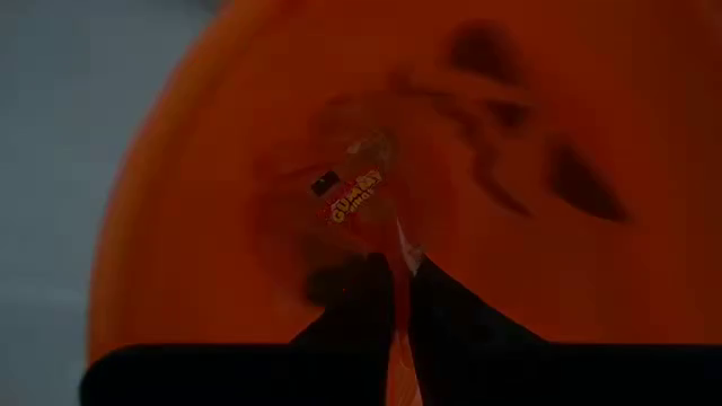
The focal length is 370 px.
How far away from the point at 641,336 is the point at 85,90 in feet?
0.822

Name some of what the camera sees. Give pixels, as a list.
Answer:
- red candy packet [355, 203]

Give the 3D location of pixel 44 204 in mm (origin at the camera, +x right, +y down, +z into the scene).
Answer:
(-123, 0, 140)

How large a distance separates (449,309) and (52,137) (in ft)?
0.517

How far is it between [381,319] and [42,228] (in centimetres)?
14.7

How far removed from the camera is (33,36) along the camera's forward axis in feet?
0.432

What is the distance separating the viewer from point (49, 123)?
0.137 meters

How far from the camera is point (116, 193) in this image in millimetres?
142

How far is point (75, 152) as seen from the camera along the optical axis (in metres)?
0.141

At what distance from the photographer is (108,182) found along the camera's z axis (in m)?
0.146

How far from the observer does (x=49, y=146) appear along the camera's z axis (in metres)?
0.138

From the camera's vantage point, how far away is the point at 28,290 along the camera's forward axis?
0.467ft

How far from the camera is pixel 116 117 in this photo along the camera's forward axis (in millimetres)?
144

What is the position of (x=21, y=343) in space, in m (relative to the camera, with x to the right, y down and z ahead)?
(-0.135, 0.055, 0.144)

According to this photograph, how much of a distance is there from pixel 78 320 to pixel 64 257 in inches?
1.07
